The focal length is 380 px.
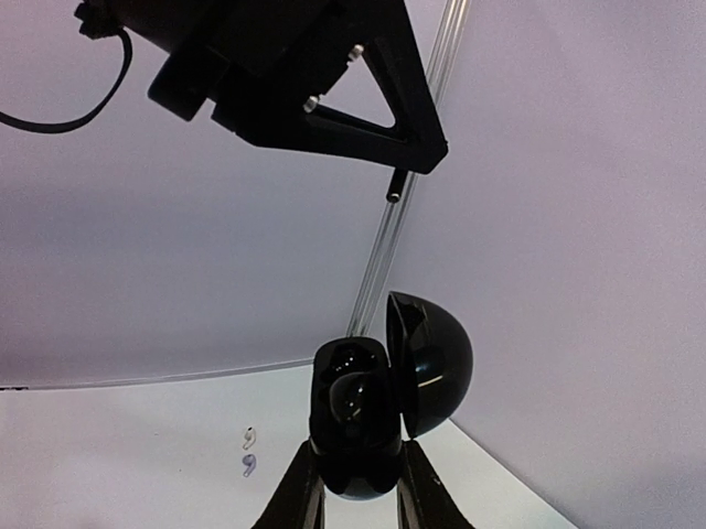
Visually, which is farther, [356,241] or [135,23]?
[356,241]

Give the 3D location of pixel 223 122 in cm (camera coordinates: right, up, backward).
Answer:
(-3.9, 4.2, -10.2)

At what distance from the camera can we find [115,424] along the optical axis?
393 millimetres

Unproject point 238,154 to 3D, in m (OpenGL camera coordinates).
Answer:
(-0.165, 0.155, -0.504)

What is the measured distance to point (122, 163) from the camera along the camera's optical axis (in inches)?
16.13

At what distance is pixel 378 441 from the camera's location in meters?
0.071

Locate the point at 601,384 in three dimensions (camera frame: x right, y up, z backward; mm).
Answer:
(337, -164, -419)

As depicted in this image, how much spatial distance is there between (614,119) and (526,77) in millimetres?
163

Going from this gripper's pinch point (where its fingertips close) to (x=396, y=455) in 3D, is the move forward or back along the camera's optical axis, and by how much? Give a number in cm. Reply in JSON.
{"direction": "back", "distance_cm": 1.9}

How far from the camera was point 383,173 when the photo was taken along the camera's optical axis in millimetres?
675

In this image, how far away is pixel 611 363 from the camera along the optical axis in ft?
1.347

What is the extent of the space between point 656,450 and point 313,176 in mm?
654

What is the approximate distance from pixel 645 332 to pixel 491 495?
1.031 ft

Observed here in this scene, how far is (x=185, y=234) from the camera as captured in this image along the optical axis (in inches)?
19.87

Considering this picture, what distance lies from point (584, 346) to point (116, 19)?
0.564 meters

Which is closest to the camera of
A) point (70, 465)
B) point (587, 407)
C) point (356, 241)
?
point (70, 465)

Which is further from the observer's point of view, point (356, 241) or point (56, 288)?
point (356, 241)

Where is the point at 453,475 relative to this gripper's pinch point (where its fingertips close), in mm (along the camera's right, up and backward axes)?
(145, -260, -389)

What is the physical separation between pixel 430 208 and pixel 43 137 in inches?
24.18

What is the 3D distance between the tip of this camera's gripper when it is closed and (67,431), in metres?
0.471

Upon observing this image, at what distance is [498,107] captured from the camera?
549 millimetres

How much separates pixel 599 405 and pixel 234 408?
20.52 inches

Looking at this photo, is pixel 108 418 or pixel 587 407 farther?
pixel 587 407

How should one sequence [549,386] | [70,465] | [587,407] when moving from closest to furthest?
[70,465] → [587,407] → [549,386]

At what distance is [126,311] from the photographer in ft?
1.605

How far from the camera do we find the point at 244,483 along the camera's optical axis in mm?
388

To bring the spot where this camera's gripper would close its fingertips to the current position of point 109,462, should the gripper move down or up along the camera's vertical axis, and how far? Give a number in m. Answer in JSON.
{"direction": "down", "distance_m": 0.183}
